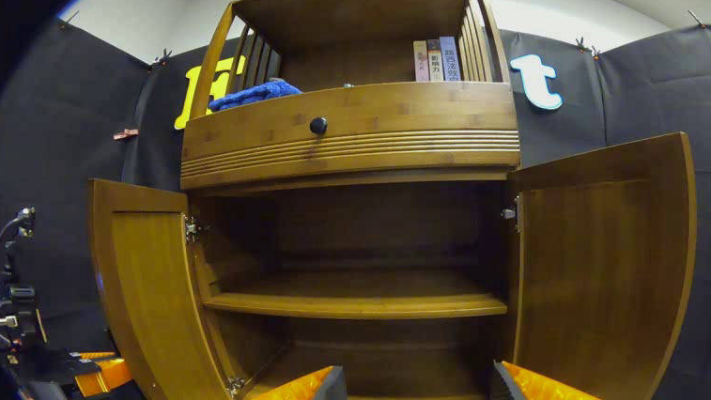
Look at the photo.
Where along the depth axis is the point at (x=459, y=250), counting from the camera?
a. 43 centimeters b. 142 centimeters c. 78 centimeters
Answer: c. 78 centimeters
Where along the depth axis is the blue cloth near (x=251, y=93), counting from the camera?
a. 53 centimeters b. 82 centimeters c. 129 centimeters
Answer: a. 53 centimeters
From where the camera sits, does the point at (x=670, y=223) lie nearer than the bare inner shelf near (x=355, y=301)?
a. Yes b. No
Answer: a. Yes
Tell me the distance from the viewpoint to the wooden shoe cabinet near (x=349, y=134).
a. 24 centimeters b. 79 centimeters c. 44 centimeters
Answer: c. 44 centimeters
